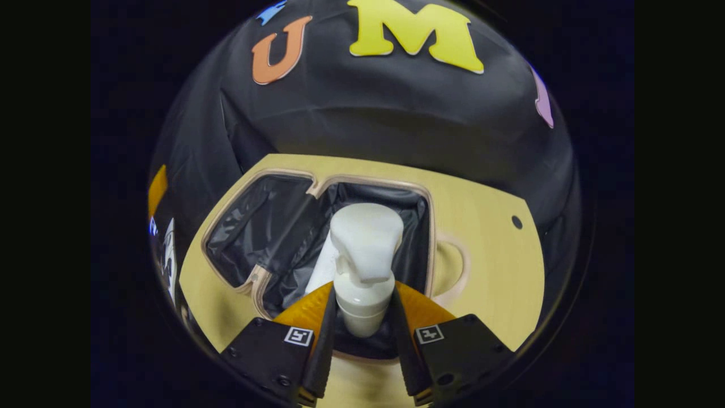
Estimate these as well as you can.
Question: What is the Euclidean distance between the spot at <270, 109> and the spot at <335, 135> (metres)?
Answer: I'd say 0.231 m.

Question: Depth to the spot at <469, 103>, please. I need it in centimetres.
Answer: Roughly 36.3 cm.

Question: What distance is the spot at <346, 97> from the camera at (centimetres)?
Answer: 43.2 cm or so.

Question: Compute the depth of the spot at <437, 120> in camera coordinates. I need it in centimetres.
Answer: Depth: 45.6 cm.

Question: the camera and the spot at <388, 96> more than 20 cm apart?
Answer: Yes

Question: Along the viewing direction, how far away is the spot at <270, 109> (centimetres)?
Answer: Somewhere near 40.7 cm.

